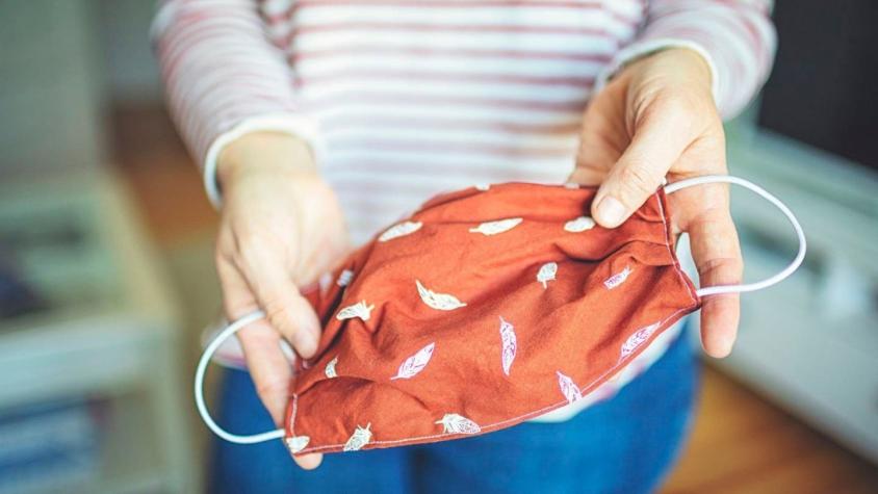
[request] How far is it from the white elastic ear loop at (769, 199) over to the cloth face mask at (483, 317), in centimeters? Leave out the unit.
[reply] 13.9
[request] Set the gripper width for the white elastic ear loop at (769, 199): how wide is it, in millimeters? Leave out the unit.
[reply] 56
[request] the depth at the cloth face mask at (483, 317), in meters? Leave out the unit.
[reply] 0.552
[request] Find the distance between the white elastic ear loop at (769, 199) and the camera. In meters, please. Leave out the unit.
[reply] 0.544
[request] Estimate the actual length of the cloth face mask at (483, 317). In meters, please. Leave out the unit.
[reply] 0.285
